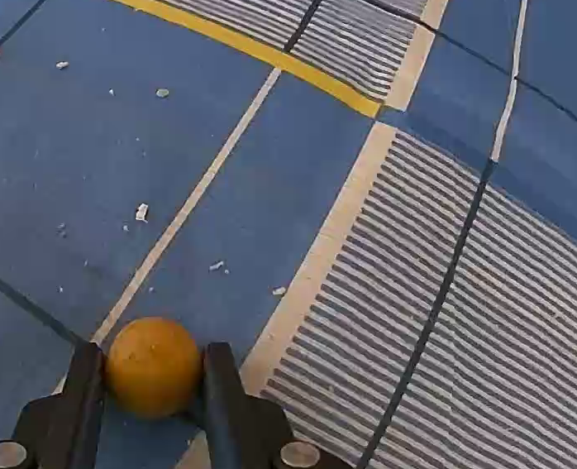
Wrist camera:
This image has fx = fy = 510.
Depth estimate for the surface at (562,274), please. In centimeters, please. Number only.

14.8

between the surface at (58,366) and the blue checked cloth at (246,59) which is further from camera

blue checked cloth at (246,59)

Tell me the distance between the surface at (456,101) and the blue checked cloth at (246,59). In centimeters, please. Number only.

7.3

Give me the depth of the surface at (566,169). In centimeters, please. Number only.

16.2

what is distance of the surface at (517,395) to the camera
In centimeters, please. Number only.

13.3

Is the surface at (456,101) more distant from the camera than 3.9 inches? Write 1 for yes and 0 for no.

1

